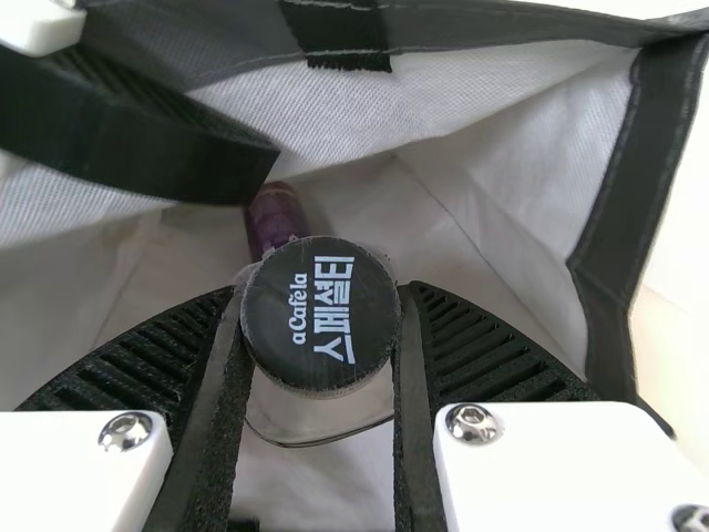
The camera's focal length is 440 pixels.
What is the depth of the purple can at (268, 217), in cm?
41.1
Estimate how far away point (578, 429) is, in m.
0.062
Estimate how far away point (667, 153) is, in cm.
10.7
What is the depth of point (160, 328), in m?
0.097
